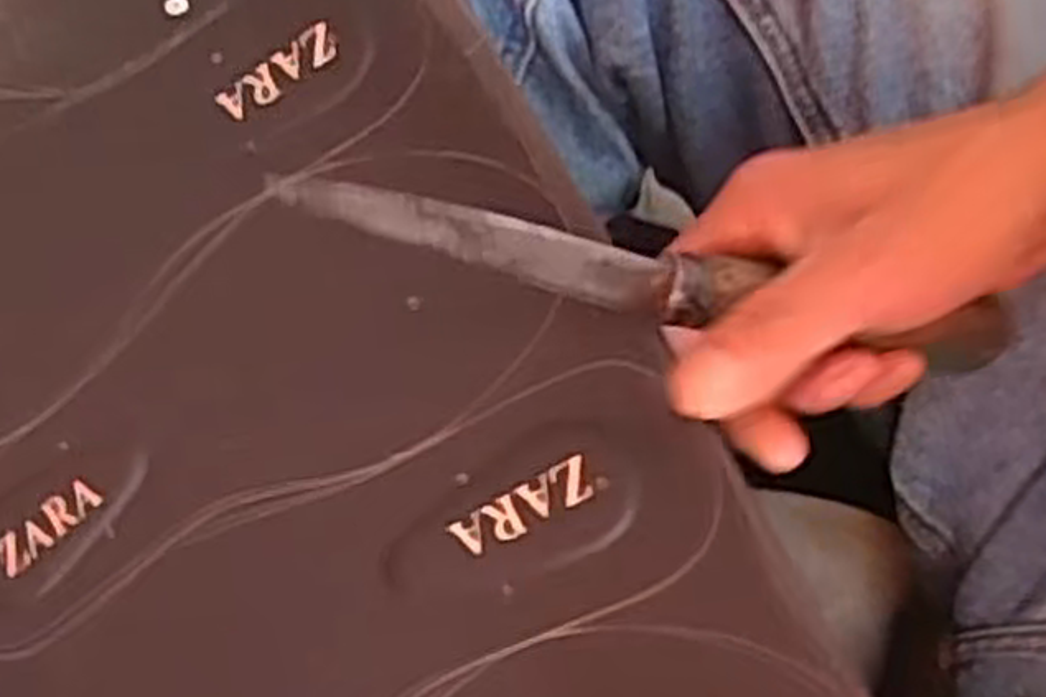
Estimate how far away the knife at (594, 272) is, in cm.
33.9
